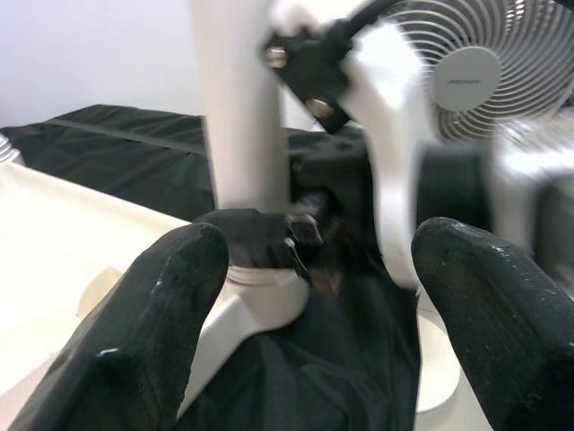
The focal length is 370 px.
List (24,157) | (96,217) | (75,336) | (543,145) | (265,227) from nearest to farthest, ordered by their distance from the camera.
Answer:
1. (75,336)
2. (543,145)
3. (265,227)
4. (96,217)
5. (24,157)

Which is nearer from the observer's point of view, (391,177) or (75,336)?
(75,336)

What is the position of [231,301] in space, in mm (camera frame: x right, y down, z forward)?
(-27, 39, 163)

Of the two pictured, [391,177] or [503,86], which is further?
[503,86]

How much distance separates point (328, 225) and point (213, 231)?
4.6 centimetres

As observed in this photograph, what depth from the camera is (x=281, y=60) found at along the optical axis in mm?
108

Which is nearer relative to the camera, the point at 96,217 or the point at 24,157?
the point at 96,217

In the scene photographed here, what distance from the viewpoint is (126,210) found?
0.744 ft

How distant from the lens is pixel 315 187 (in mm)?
129

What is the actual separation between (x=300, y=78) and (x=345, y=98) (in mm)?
15

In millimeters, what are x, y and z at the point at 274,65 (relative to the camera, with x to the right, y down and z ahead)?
(-5, -45, 110)

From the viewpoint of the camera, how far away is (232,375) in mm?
165

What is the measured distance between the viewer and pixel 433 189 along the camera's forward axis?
11.0cm

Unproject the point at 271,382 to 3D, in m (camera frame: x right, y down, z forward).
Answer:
(-0.009, 0.076, 0.162)

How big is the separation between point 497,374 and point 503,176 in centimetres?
5.5

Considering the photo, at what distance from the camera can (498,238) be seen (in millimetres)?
74

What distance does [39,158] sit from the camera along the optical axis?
0.36 meters

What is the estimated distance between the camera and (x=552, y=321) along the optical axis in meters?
0.06

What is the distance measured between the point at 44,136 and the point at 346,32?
446mm

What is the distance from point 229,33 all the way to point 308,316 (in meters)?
0.14

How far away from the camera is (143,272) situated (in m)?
0.07

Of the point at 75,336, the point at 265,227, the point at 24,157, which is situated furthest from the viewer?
the point at 24,157

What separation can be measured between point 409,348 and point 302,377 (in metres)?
0.05
